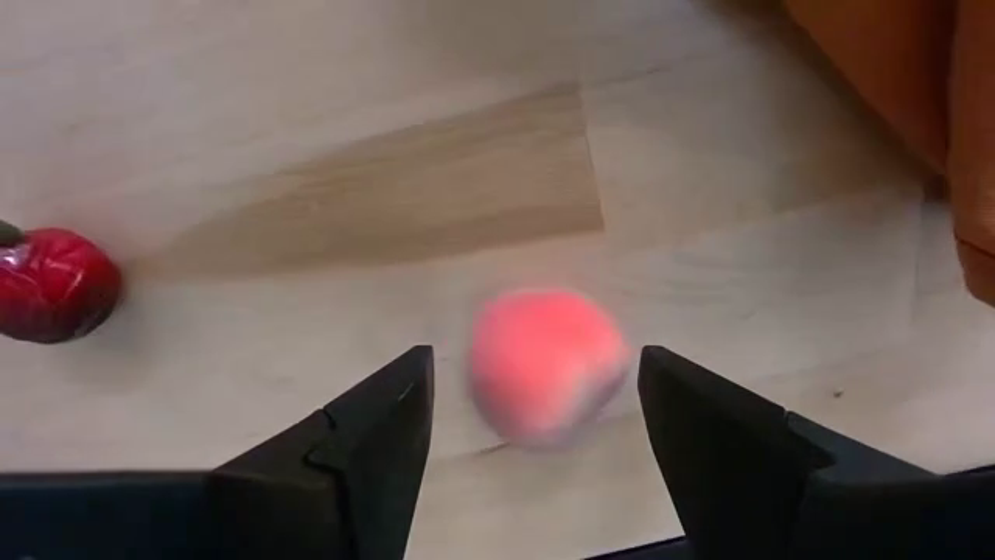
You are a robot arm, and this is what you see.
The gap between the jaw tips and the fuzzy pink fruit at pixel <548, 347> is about 1.1 cm.
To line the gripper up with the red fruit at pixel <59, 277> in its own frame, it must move 2.5 cm up.
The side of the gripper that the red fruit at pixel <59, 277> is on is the left.
